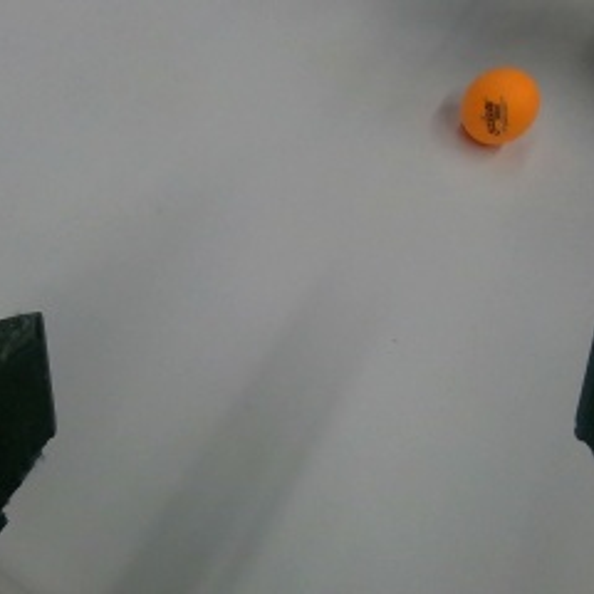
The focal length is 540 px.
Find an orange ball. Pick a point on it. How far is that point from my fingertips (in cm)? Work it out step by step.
Where the fingertips would meet: pixel (313, 333), depth ≈ 11.4 cm
Orange ball: pixel (501, 97), depth ≈ 27.8 cm
Forward = object depth - fingertip depth = 27.8 - 11.4 = 16.4 cm
Right of the fingertips ≈ 11.2 cm
Down from the fingertips ≈ -11.1 cm
Total distance = √(forward² + right² + down²) = √(16.4² + 11.2² + (-11.1)²) = 22.8 cm
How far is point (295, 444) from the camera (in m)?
0.22
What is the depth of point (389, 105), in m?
0.32
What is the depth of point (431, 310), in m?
0.26
